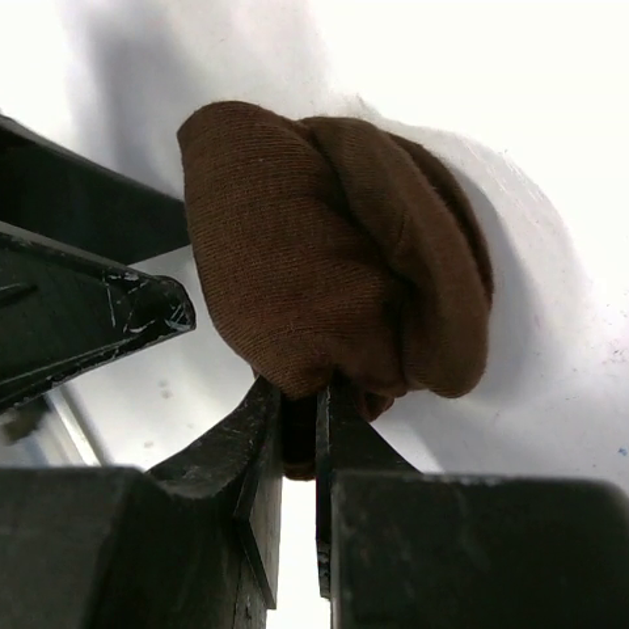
**What about the dark brown fabric sock, within 2 cm of the jaw tips?
[1] No
[2] Yes**
[1] No

